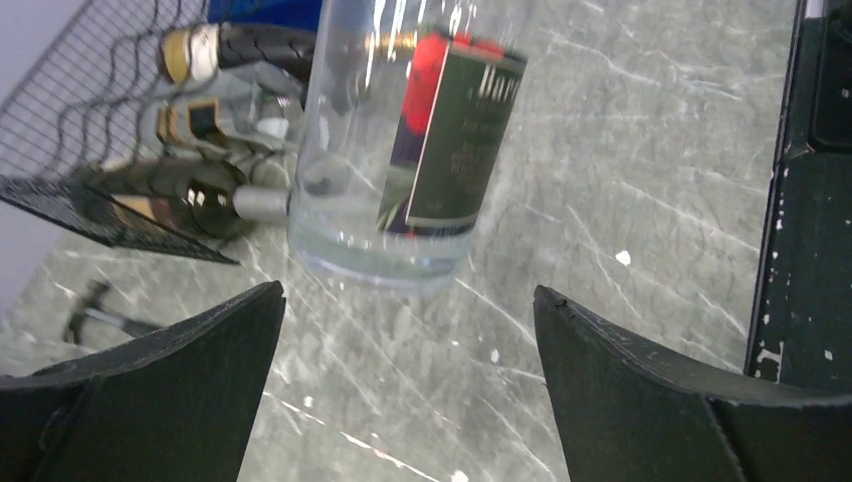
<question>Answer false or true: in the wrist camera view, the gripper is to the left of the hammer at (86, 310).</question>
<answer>false</answer>
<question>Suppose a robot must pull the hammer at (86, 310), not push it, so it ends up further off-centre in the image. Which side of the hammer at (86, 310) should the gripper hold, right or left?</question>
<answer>left</answer>
